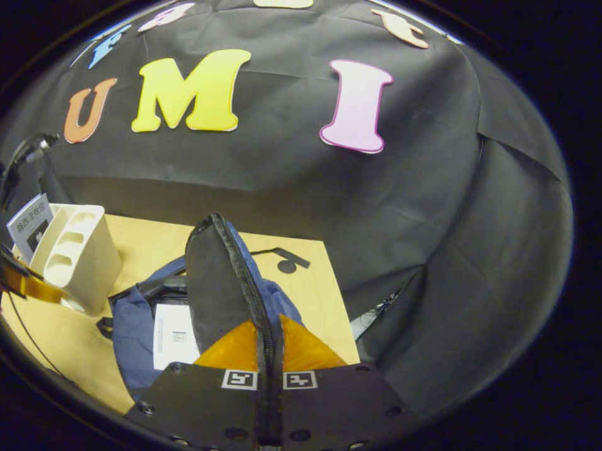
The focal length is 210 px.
From the viewpoint of this photo, the schoolbag at (x=141, y=326) is 26.0 centimeters away.
The surface at (x=328, y=292) lies at roughly 53.5 centimeters from the camera.
Of the surface at (x=98, y=260) and the surface at (x=122, y=177), the lower depth value goes to the surface at (x=98, y=260).
The z-distance from the camera to the surface at (x=325, y=152) is 50.8 centimeters.
The distance from the camera to the surface at (x=397, y=187) comes out to 55.8 centimeters.
The actual distance between the schoolbag at (x=141, y=326) and the surface at (x=164, y=362) is close to 10.0 centimeters.
In the depth comparison of the surface at (x=164, y=362) and the surface at (x=332, y=289), the closer one is the surface at (x=164, y=362).
